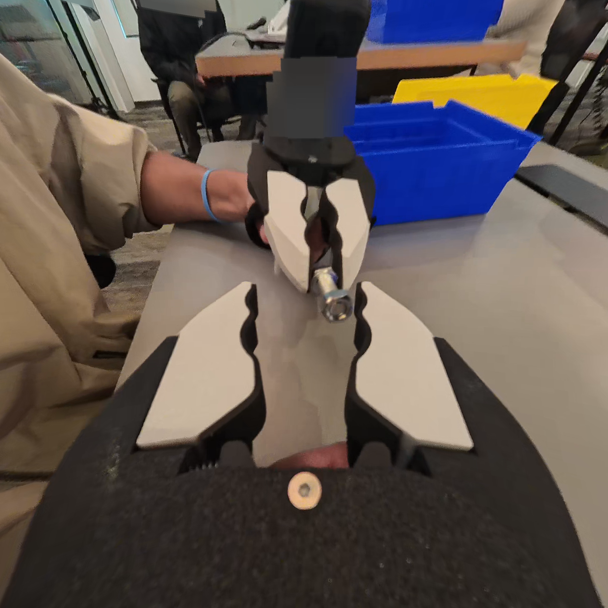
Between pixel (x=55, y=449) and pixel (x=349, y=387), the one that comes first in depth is pixel (x=349, y=387).
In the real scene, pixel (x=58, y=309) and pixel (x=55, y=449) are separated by thirteen centimetres, point to point.
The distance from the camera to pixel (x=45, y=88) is three hundred eleven centimetres.
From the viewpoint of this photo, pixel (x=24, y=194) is twenty-five centimetres away.
